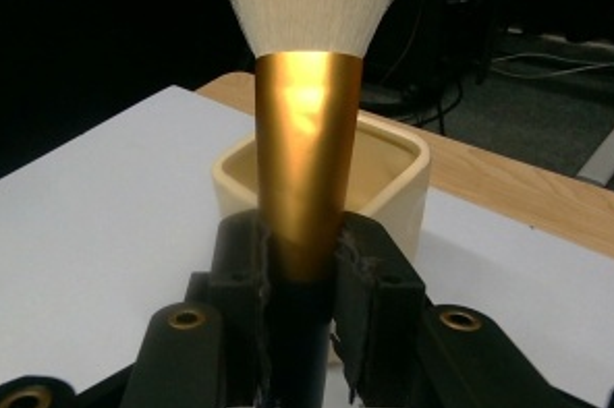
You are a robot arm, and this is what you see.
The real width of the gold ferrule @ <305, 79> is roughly 18 mm.
